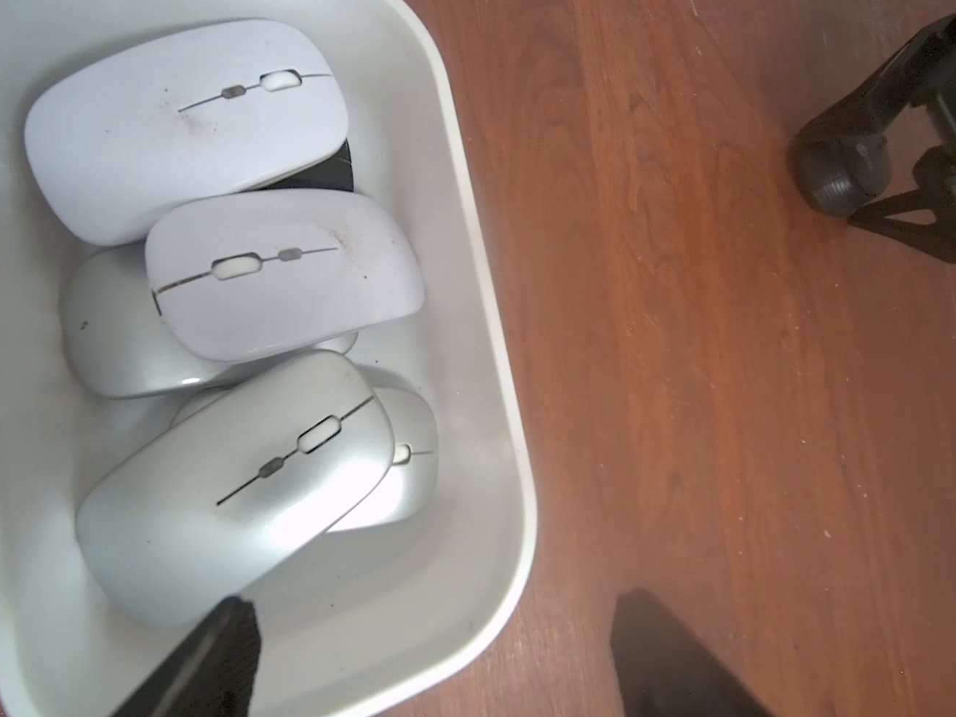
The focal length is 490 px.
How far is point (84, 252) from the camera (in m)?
0.198
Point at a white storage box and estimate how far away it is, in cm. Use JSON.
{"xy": [380, 611], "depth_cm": 19.8}
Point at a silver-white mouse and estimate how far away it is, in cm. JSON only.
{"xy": [259, 471], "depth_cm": 16.9}
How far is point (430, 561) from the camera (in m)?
0.209
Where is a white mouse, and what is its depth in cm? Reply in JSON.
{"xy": [206, 110], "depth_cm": 17.2}
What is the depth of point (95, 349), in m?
0.183
